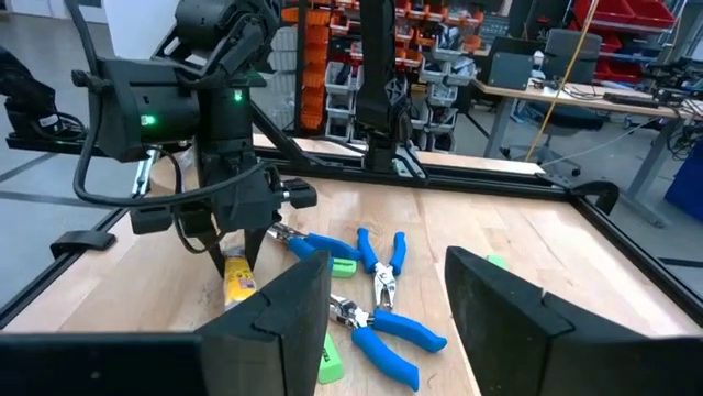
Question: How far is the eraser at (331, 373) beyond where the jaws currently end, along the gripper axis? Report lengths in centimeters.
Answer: Around 13.7 cm forward.

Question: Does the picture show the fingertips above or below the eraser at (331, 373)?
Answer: In the picture, the fingertips are above the eraser at (331, 373).

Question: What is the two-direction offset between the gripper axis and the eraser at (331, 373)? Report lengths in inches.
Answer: You'd move 1.2 in left and 7.4 in down.

